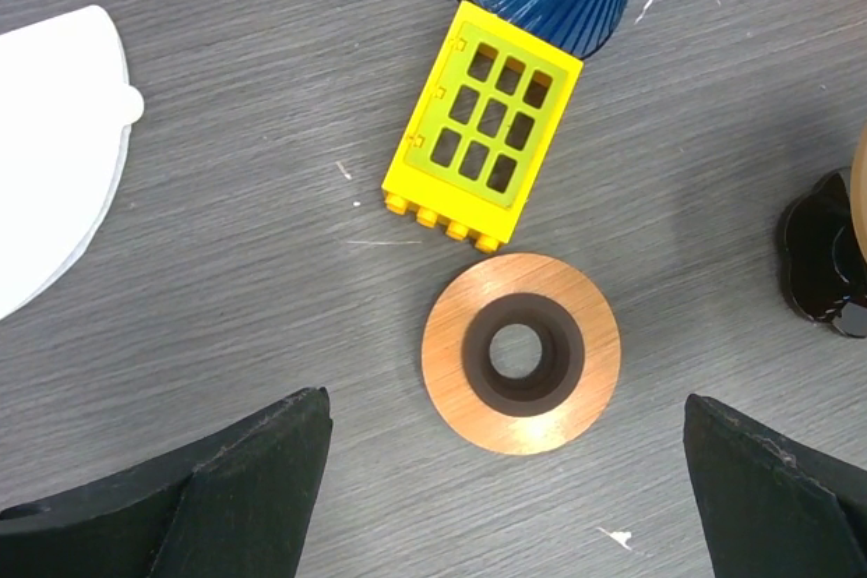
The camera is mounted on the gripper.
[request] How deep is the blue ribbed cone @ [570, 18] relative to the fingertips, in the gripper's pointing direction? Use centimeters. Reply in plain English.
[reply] Depth-wise, along the approach, the blue ribbed cone @ [570, 18] lies in front of the fingers by 23.7 centimeters.
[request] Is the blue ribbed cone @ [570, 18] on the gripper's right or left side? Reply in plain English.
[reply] Horizontally, the blue ribbed cone @ [570, 18] is offset from the gripper to the right.
